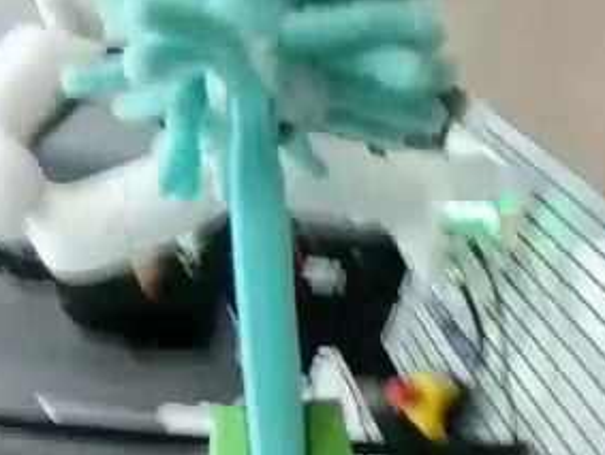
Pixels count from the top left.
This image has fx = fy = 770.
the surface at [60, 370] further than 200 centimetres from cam yes
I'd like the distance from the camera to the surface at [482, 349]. 102.9 centimetres
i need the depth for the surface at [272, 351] 13.7 centimetres
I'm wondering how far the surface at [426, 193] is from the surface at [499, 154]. 13.3 centimetres
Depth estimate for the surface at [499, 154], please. 105.7 centimetres
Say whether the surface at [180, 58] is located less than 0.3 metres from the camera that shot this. yes
